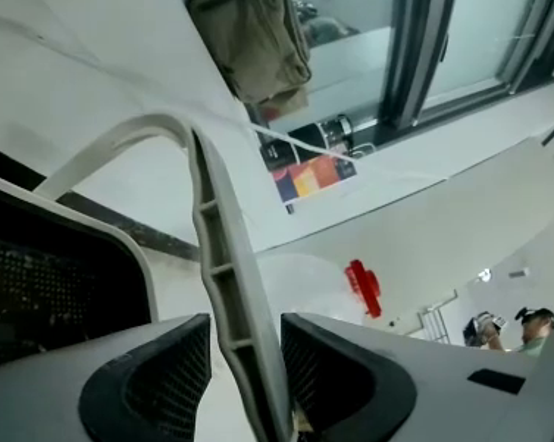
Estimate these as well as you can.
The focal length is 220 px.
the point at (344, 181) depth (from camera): 30.3 inches
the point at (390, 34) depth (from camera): 25.3 inches
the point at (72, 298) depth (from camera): 7.1 inches
